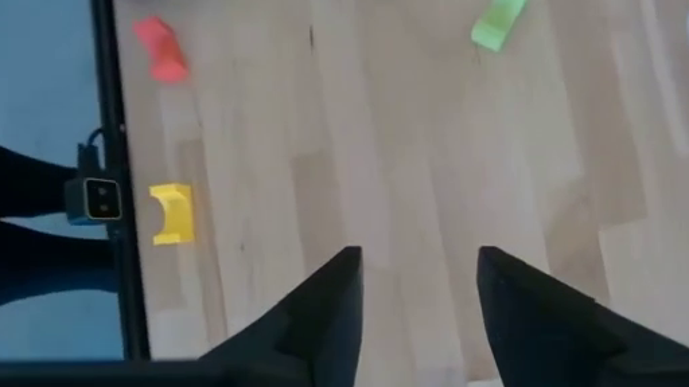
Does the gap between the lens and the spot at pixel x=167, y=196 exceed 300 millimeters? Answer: Yes.
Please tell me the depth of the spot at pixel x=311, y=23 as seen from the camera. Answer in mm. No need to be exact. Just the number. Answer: 465
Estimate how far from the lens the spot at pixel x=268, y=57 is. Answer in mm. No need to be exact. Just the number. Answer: 474
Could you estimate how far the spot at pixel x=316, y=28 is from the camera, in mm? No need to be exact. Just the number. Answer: 463
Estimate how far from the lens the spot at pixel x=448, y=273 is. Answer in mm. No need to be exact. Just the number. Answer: 417
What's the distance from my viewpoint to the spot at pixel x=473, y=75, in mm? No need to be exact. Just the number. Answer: 424
